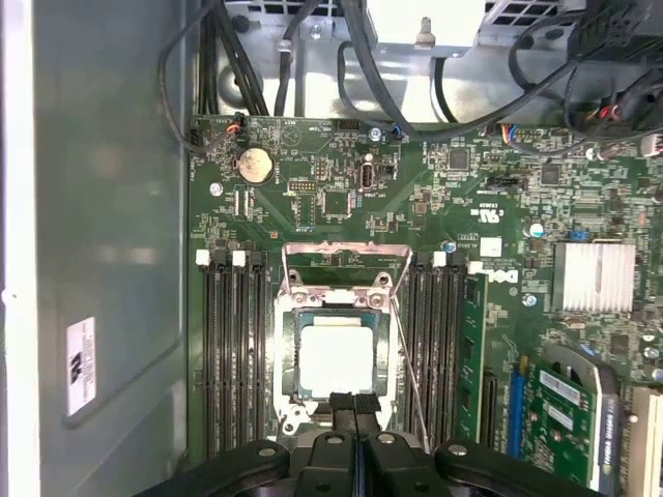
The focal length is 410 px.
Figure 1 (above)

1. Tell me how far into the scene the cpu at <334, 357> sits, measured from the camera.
247 mm
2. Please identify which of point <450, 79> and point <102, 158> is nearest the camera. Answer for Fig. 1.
point <102, 158>
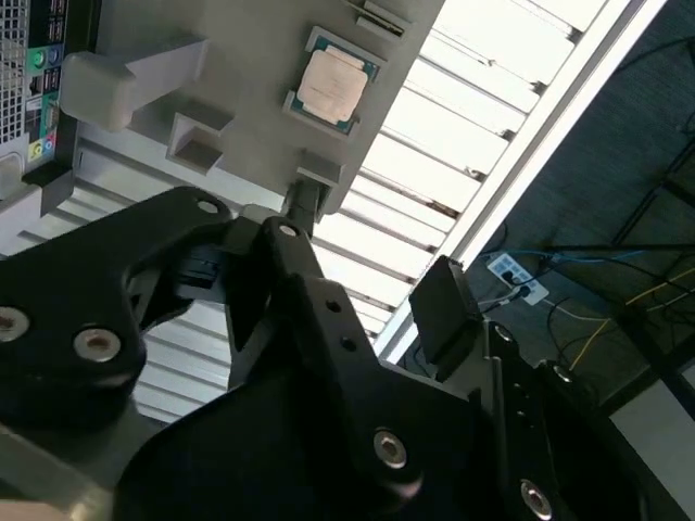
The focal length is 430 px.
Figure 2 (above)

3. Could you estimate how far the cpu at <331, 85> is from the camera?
309 mm
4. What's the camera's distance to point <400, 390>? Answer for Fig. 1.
258 mm
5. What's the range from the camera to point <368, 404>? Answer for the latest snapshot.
66 mm
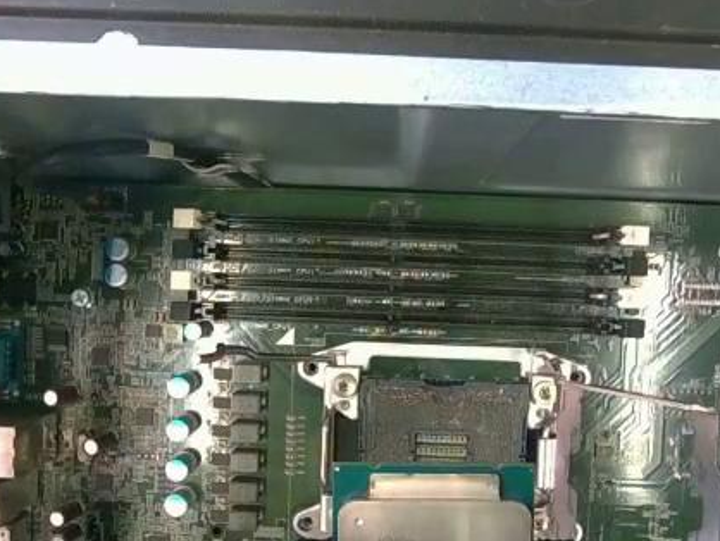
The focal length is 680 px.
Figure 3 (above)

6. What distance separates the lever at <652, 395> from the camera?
237 mm
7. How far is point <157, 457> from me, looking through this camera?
246 mm
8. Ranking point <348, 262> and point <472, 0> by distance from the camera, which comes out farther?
point <348, 262>
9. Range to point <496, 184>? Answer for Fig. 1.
251 mm
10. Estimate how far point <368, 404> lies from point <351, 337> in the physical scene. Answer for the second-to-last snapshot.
15 mm
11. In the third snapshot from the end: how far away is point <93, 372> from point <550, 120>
289 mm
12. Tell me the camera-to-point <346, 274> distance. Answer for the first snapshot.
253 mm
